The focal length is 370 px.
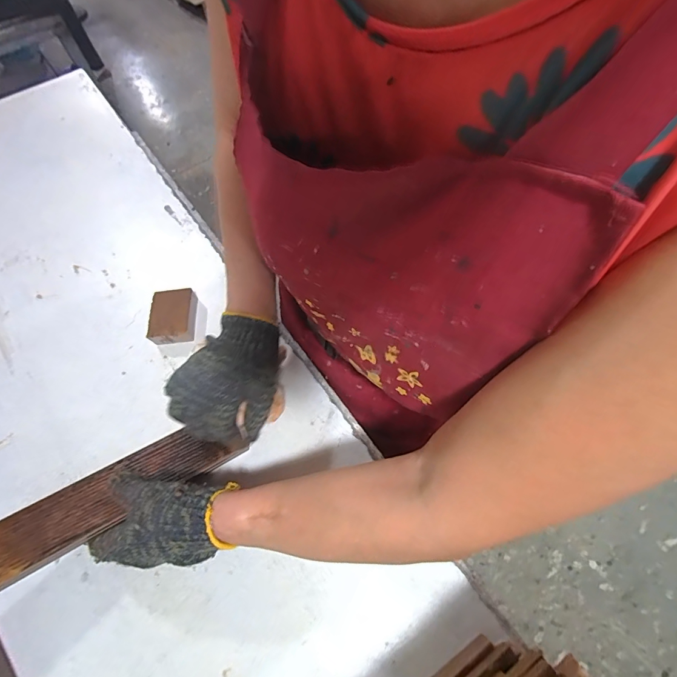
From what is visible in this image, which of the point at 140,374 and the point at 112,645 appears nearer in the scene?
the point at 112,645

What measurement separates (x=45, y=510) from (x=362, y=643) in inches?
12.31

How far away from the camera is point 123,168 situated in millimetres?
645

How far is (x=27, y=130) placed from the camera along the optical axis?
2.250 ft

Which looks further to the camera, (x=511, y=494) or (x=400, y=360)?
(x=400, y=360)

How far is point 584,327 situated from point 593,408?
1.27 inches

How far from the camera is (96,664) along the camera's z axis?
1.061 ft

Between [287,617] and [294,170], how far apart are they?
0.37 m

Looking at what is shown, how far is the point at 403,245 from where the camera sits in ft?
0.54

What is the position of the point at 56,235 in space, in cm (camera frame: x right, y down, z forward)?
(-44.9, -16.4, 57.9)

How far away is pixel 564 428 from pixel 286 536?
0.21m

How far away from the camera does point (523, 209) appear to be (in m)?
0.13

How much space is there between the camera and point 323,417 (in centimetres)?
41.4

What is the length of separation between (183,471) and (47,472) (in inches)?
6.55

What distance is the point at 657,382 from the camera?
125mm

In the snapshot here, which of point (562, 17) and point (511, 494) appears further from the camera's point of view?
point (511, 494)

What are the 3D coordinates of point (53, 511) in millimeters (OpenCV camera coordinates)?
(-265, 160, 338)

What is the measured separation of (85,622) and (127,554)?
10.7cm

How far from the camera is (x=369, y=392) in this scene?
38.5cm

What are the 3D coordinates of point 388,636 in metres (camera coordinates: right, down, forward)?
(0.045, 0.263, 0.323)

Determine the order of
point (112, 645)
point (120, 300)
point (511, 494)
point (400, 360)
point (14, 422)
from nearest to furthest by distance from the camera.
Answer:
1. point (511, 494)
2. point (400, 360)
3. point (112, 645)
4. point (14, 422)
5. point (120, 300)

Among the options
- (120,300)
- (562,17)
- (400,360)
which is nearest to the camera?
(562,17)

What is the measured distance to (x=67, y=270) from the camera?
53.7 centimetres
